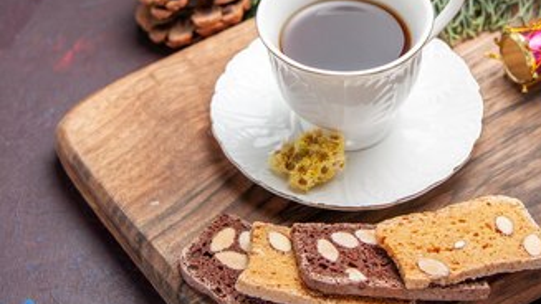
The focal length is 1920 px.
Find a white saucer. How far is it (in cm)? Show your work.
Pixel: (366, 169)
Edge pixels: (214, 129), (478, 133)
Size in pixels = √((478 - 214)² + (133 - 129)²) = 264 px
True size ≈ 13.8 cm
Distance = focal length × true size / size in pixels = 1920 × 13.8 / 264 = 100.4 cm
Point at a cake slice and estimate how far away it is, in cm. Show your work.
Pixel: (363, 266)
Edge pixels: (293, 243), (485, 298)
Size in pixels = √((485 - 293)² + (298 - 243)²) = 200 px
True size ≈ 9.5 cm
Distance = focal length × true size / size in pixels = 1920 × 9.5 / 200 = 91.2 cm
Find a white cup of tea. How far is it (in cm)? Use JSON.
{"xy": [344, 28], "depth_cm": 100.0}
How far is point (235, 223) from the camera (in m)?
0.952
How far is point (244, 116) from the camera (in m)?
1.012
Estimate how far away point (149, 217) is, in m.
0.967
